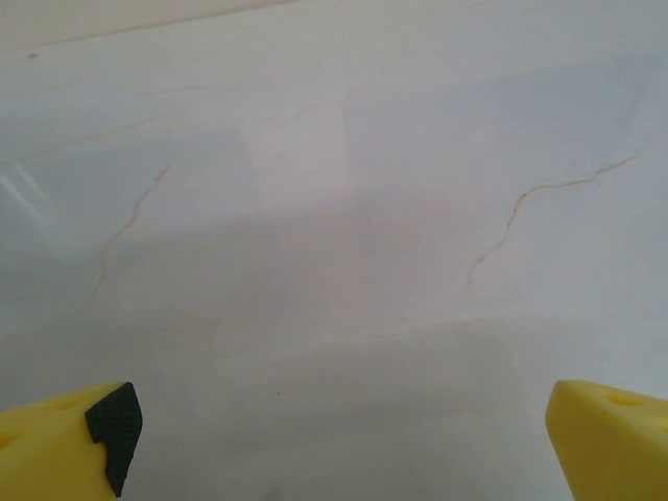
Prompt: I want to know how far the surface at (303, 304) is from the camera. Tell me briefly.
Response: In this image, the depth of the surface at (303, 304) is roughly 186 millimetres.

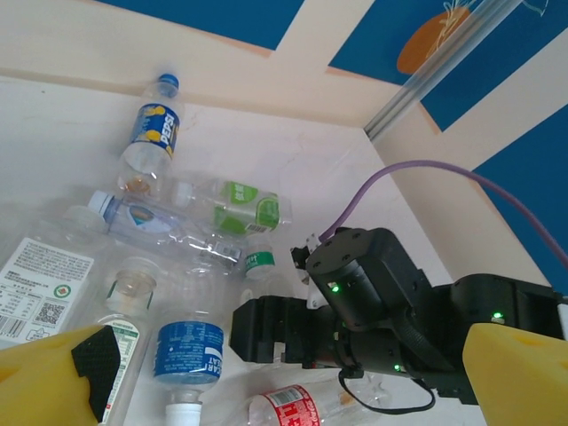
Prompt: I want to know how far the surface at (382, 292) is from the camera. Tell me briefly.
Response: In this image, the depth of the surface at (382, 292) is roughly 240 millimetres.

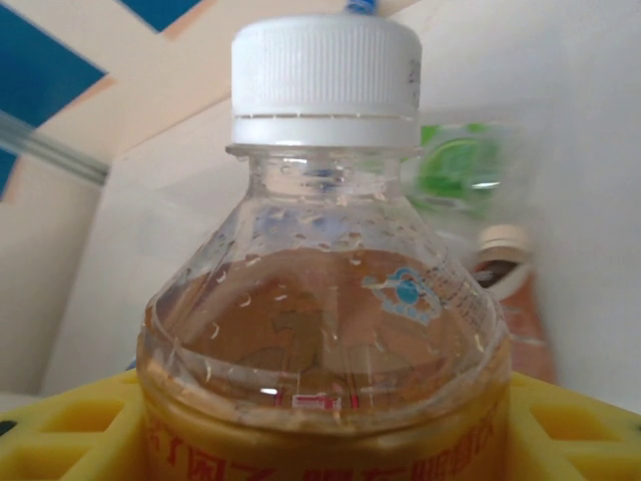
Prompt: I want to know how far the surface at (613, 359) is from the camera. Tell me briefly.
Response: In this image, the depth of the surface at (613, 359) is roughly 226 millimetres.

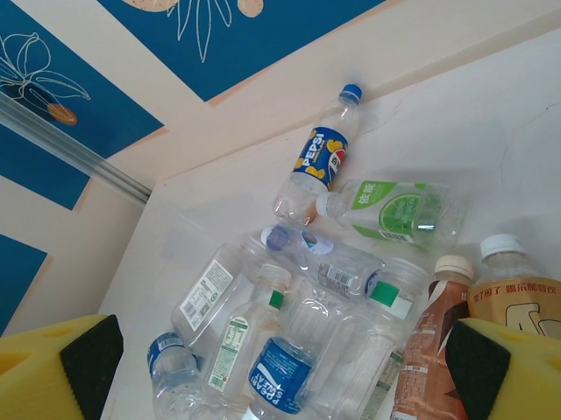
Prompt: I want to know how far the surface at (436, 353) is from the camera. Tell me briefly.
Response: In this image, the depth of the surface at (436, 353) is roughly 256 millimetres.

